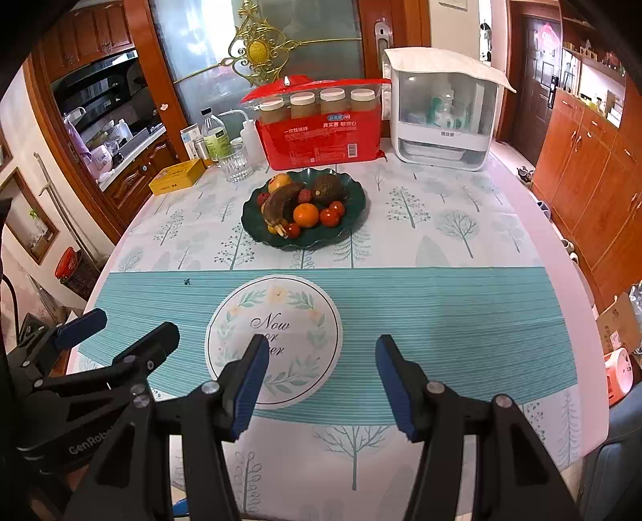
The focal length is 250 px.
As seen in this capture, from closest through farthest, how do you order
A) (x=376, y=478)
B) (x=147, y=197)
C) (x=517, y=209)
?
1. (x=376, y=478)
2. (x=517, y=209)
3. (x=147, y=197)

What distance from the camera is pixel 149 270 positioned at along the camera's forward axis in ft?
1.448

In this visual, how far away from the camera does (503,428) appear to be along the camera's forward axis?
5.1 centimetres

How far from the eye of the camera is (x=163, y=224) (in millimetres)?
536

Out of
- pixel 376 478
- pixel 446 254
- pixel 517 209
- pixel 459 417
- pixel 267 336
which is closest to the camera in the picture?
pixel 459 417

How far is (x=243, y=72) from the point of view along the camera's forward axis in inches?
20.41

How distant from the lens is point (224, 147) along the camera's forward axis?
2.040ft

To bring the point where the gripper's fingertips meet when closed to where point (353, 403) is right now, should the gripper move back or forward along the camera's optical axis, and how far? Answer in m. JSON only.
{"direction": "forward", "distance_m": 0.134}

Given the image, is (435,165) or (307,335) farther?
(435,165)

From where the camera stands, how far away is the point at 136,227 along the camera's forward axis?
561mm

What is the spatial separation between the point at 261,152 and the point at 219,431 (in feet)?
2.302

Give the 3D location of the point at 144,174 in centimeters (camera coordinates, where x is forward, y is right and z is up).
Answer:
(128.8, -125.7, 71.6)

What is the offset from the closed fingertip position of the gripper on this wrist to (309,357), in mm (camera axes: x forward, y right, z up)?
(176, -18, -70)

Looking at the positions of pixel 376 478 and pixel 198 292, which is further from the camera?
pixel 198 292

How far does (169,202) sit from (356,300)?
61.2 centimetres

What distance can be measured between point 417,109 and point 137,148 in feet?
5.807

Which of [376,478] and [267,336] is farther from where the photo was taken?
[267,336]

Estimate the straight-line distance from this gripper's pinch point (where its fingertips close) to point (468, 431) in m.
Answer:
0.086

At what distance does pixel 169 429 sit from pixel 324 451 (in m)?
0.233

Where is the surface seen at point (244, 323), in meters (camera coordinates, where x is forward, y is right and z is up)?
(0.344, -0.113, -0.071)

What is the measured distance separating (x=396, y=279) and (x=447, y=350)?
0.426 ft

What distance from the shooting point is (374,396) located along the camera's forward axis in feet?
0.867

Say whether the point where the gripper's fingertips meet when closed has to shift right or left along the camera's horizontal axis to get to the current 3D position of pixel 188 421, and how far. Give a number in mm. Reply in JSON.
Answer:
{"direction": "left", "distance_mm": 44}

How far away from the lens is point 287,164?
1.867 feet

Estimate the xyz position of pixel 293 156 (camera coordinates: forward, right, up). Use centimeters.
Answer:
(54.8, -7.0, 29.1)

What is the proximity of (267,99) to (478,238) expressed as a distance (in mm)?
521

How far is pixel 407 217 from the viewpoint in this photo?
431mm
